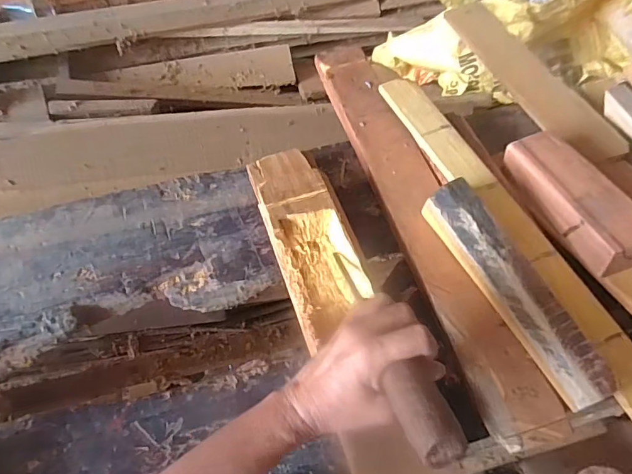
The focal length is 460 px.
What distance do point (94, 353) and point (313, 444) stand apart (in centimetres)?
63.3

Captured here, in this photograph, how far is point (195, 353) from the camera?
65.9 centimetres

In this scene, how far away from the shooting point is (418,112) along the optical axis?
0.60 meters

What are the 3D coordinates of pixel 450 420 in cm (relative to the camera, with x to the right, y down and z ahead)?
(8.3, 11.5, 28.4)

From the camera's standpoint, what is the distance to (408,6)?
1452mm

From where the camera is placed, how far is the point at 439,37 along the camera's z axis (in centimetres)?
118.2

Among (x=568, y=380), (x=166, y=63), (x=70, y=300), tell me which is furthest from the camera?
(x=166, y=63)

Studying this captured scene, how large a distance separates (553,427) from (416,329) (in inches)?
8.29

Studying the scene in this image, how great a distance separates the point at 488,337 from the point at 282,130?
2.213ft

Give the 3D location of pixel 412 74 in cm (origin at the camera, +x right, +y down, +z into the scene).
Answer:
(25.9, -44.0, 131.1)

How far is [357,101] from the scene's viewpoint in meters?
0.64

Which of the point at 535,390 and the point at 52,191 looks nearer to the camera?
the point at 535,390

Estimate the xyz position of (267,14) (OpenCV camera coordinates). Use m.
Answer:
(-0.136, -0.601, 1.288)

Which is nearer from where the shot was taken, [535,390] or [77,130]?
[535,390]

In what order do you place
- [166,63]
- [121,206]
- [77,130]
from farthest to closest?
[166,63]
[77,130]
[121,206]

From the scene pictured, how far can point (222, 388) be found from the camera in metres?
0.46

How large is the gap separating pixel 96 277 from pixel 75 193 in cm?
46.6

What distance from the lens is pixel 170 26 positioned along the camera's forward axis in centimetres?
120.6

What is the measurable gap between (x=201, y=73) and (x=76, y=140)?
0.47m

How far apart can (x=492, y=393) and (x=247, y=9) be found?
1.16 m

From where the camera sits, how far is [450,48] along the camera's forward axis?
1.18 meters

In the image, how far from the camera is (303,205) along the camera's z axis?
0.52 m

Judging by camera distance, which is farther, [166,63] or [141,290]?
[166,63]
